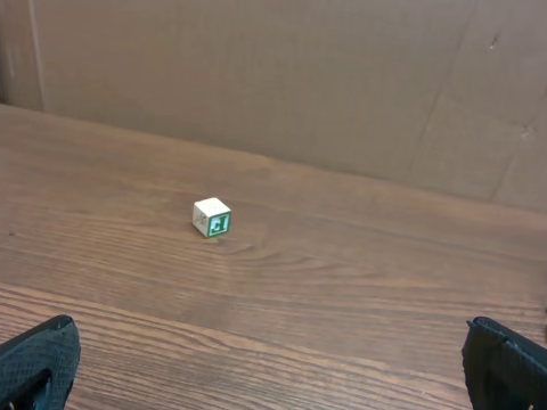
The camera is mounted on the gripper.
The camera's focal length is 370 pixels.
[request] Ranking pixel (263, 374) and pixel (360, 171) by distance from the camera, which comes out farther?
[reply] Pixel (360, 171)
[request] I'm trying to tell which is farther from the camera, pixel (40, 172) or pixel (517, 376).
[reply] Pixel (40, 172)
[request] Let me know the depth of pixel (323, 230). (in millimetres)
[reply] Approx. 450 millimeters
[request] Pixel (154, 154) is how far from the camera in millimetres?
[reply] Approx. 553 millimeters
[request] Depth estimate for pixel (483, 119), please. (in millimetres)
[reply] Approx. 558 millimeters
